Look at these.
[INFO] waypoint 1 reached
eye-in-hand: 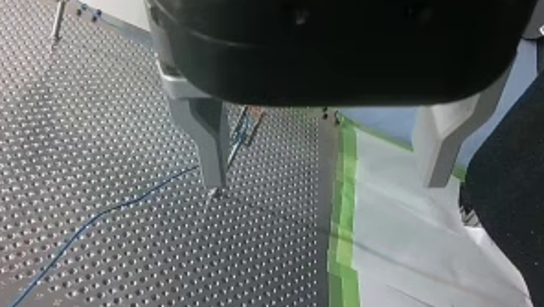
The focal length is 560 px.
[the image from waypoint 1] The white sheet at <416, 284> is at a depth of 899 millimeters.
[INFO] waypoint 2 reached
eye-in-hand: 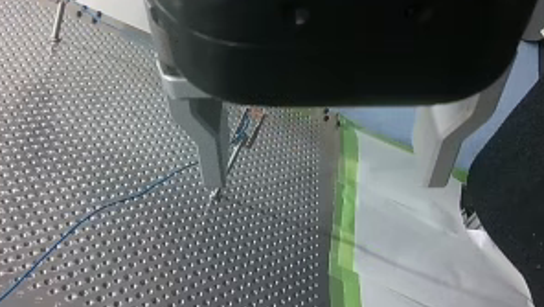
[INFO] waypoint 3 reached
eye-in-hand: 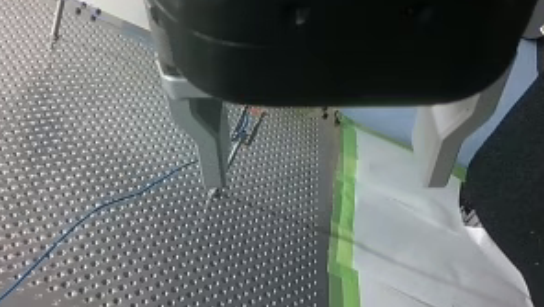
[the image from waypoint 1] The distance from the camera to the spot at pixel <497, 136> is 1171 millimeters.
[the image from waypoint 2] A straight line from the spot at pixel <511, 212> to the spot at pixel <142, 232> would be 716 millimeters long.
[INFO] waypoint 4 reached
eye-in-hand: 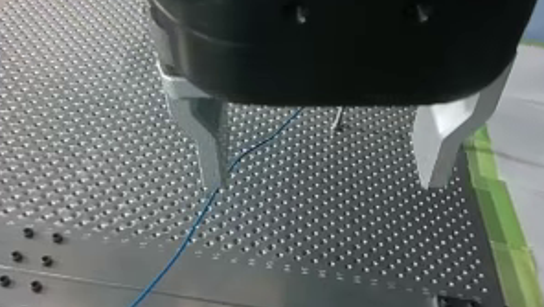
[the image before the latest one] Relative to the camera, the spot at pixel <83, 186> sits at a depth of 753 millimeters.
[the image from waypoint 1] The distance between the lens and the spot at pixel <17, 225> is 671 millimeters.
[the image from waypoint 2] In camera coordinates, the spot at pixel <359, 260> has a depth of 877 millimeters.
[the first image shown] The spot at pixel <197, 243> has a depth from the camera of 765 millimeters.
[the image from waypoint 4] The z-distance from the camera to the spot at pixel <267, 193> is 693 millimeters.
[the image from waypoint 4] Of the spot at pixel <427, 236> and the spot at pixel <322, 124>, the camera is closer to the spot at pixel <427, 236>.
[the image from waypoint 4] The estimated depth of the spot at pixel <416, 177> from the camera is 763 millimeters.
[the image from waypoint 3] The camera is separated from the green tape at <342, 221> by 927 millimeters.
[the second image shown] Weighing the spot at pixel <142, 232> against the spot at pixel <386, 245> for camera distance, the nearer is the spot at pixel <142, 232>.
